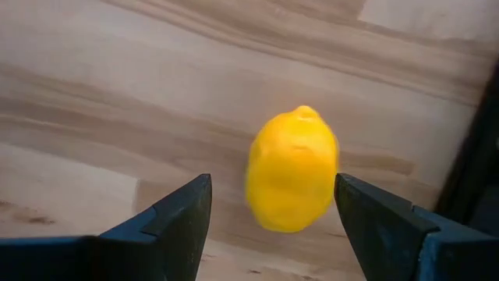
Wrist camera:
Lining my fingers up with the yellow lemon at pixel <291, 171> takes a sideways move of 0.8 centimeters right.
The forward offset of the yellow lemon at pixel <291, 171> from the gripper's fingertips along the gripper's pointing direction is 1.2 centimeters.
